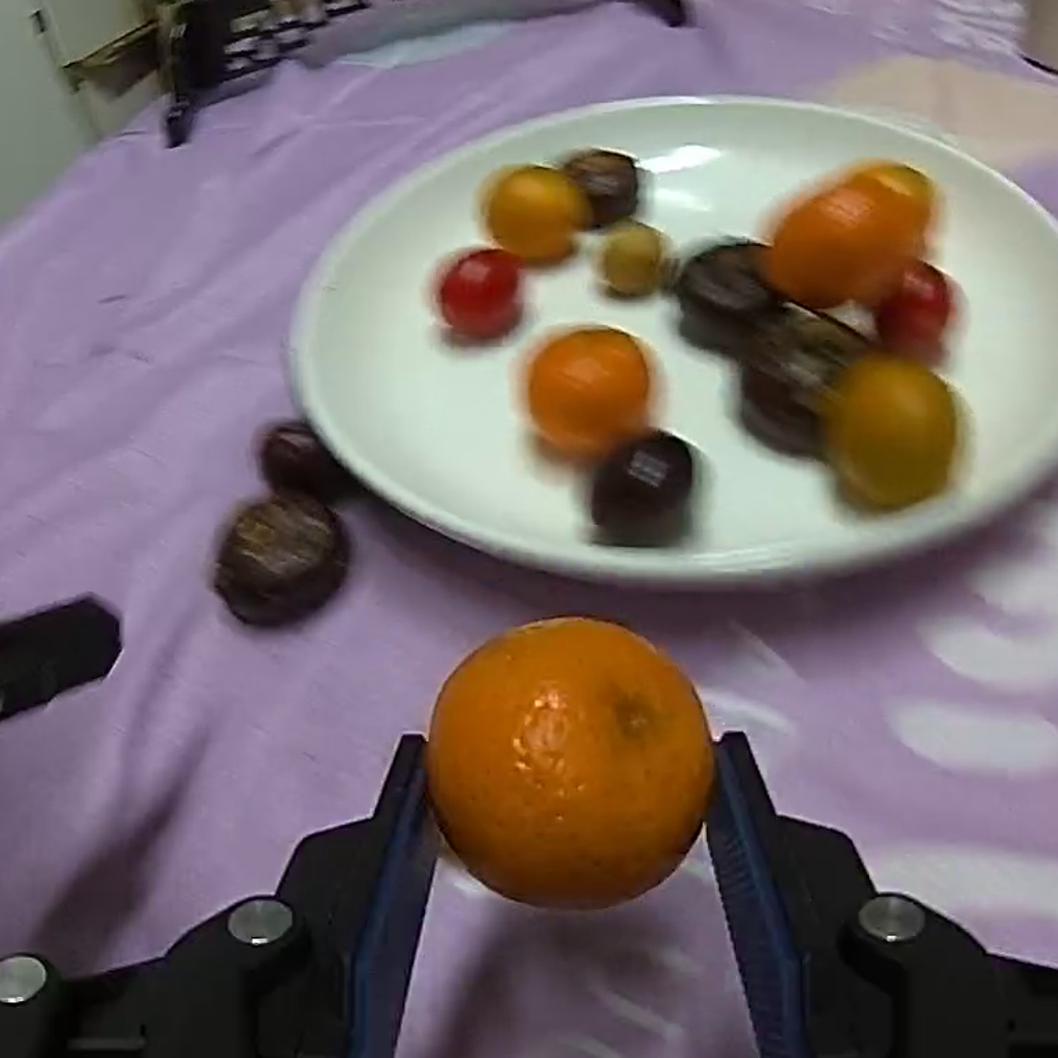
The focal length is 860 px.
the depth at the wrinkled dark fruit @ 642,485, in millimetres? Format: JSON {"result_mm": 194}
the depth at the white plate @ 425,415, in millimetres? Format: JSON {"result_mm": 257}
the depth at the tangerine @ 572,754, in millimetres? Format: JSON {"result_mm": 100}
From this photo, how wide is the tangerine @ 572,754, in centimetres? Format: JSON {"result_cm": 3.7}
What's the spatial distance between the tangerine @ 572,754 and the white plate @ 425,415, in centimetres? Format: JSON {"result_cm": 17.5}
